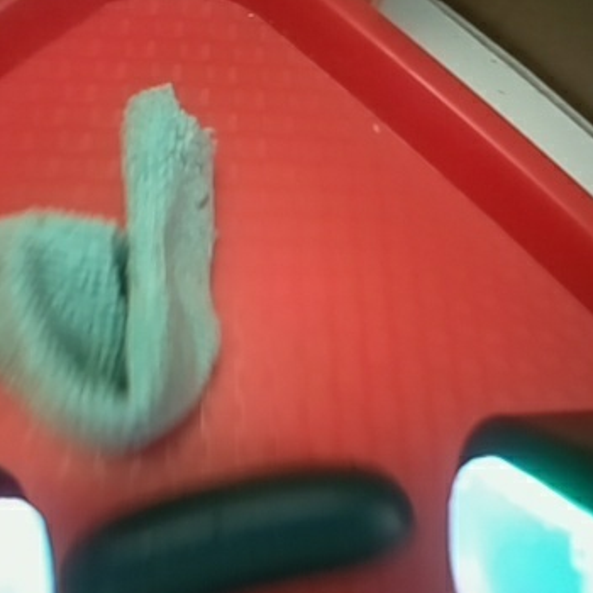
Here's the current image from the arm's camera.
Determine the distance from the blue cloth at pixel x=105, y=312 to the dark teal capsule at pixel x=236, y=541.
I get 2.0 inches.

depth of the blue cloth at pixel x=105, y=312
Estimated at 4.0 inches.

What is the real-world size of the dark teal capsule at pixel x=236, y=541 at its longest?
Around 2.8 inches, longest side.

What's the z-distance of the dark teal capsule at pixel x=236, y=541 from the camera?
About 4.3 inches from the camera.

